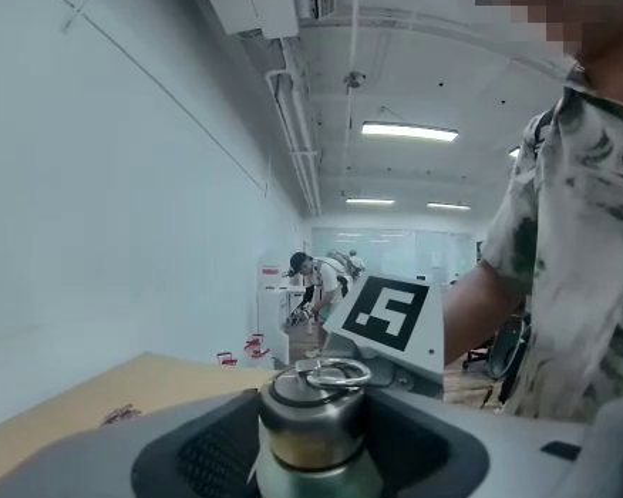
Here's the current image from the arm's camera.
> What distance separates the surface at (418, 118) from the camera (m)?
3.144 metres.
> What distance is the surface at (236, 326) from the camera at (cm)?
189.0 centimetres.
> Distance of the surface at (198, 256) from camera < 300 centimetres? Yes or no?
Yes.
